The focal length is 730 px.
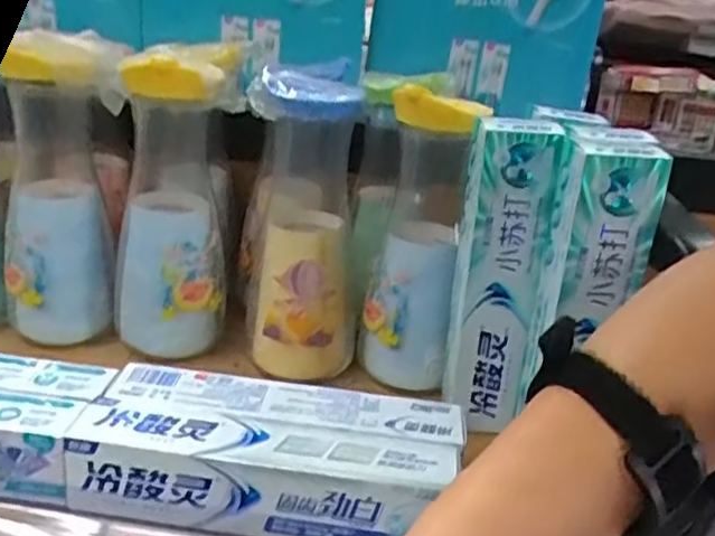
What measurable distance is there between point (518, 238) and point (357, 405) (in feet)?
0.500

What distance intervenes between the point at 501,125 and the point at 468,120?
0.036 metres

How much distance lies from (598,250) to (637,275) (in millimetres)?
31

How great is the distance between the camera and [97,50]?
0.550m

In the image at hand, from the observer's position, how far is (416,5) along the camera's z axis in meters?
0.803

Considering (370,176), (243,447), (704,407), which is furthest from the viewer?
(370,176)

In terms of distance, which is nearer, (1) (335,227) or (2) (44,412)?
(2) (44,412)

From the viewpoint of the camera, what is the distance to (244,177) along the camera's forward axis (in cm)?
70.6

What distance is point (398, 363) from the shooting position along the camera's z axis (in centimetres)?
58.1

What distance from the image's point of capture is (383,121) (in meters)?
0.622

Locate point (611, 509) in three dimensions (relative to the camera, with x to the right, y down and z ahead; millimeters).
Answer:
(93, 89, 268)

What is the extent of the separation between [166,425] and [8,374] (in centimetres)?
12.5

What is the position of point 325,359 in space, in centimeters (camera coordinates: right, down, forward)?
(-2.6, 7.2, 57.7)

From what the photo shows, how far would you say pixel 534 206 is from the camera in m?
0.474

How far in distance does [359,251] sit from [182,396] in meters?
0.245

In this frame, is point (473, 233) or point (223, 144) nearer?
point (473, 233)

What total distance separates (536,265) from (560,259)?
3.6cm

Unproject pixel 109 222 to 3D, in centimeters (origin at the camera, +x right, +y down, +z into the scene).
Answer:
(-21.5, -4.0, 63.2)

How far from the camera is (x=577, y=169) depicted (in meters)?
0.430

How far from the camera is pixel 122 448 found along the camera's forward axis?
0.411m

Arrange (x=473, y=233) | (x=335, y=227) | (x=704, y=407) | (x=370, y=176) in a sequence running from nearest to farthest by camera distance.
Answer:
(x=704, y=407)
(x=473, y=233)
(x=335, y=227)
(x=370, y=176)

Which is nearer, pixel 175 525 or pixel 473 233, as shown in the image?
pixel 175 525

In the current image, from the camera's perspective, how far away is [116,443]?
41.1cm
